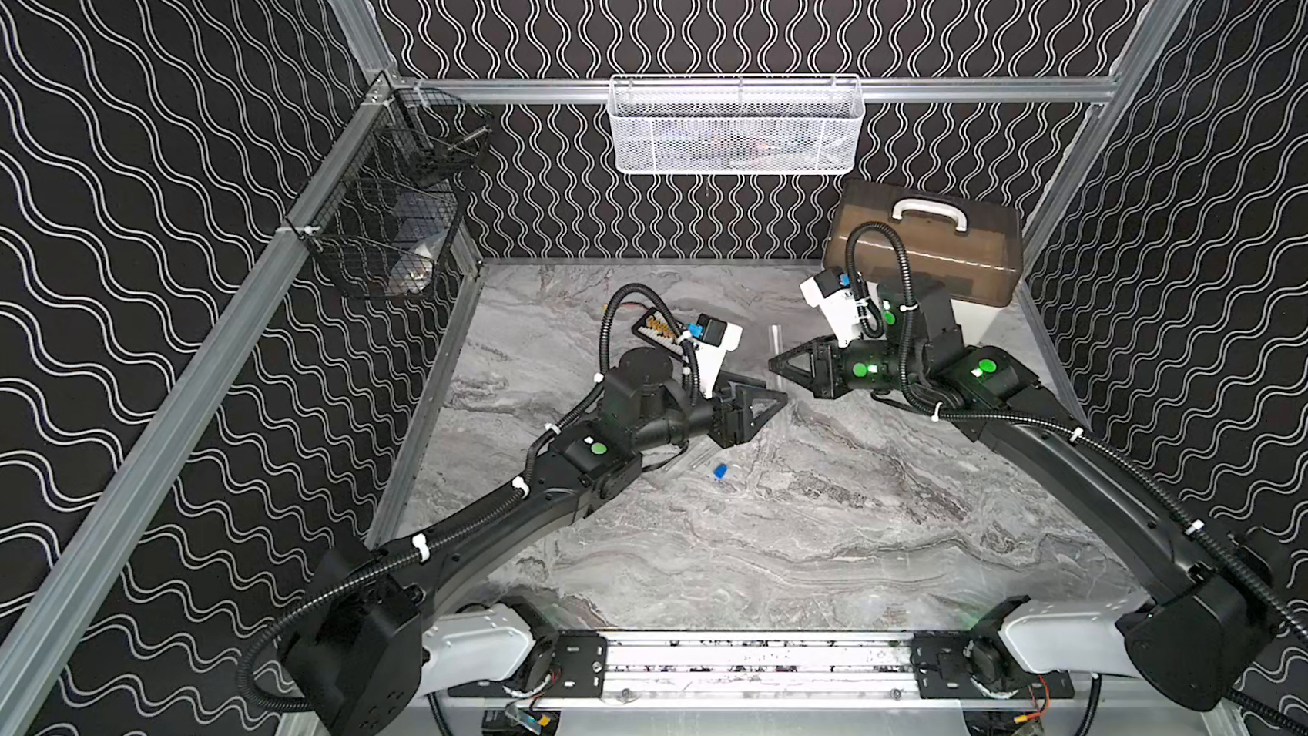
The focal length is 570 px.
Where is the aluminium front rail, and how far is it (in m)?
(638, 670), 0.772 m
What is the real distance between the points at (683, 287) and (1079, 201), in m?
0.77
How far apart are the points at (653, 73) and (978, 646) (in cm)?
94.4
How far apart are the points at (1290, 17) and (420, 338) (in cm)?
134.0
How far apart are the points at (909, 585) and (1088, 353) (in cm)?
55.0
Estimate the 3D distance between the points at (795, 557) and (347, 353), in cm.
73.4
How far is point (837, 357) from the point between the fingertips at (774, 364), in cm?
10.2
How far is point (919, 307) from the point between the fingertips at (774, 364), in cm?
22.4
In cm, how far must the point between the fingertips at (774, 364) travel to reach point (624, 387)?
23.1
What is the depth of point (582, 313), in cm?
114.9
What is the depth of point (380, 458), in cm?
94.5
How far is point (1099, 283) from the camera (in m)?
1.01
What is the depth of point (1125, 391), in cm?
93.6
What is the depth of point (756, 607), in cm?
81.2
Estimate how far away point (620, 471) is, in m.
0.59
